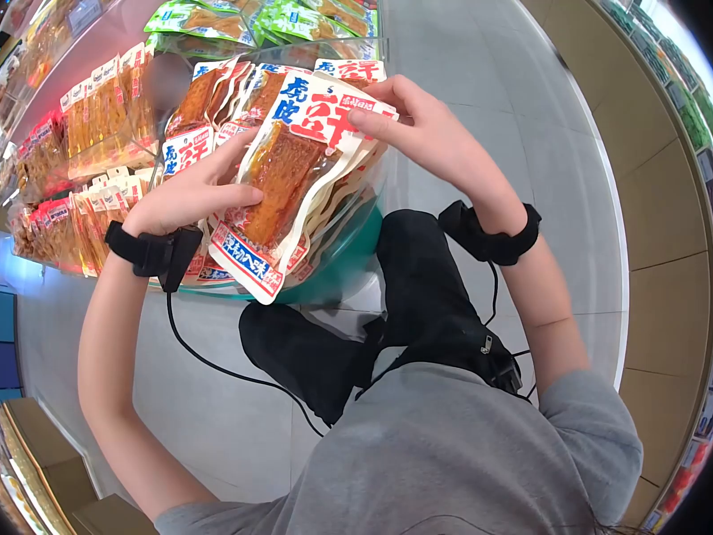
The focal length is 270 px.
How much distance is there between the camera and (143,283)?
0.193 metres

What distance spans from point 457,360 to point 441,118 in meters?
0.336

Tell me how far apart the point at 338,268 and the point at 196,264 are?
40.9cm

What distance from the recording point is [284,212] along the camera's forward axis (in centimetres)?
20.7

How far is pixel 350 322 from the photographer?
81.4cm

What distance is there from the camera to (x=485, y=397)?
0.208 m

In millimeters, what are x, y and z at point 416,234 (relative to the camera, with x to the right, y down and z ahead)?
(121, -65, 544)

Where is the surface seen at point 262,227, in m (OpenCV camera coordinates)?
(-0.076, -0.032, 0.210)

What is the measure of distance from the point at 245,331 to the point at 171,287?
375 mm

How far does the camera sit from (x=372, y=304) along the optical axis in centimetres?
82.9

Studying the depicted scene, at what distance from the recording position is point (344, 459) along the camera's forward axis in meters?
0.192

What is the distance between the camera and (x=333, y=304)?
0.845 m

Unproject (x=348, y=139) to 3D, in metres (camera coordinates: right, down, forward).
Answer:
(-0.005, -0.093, 0.183)

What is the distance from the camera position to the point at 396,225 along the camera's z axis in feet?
1.894

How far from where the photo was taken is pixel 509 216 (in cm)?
18.5
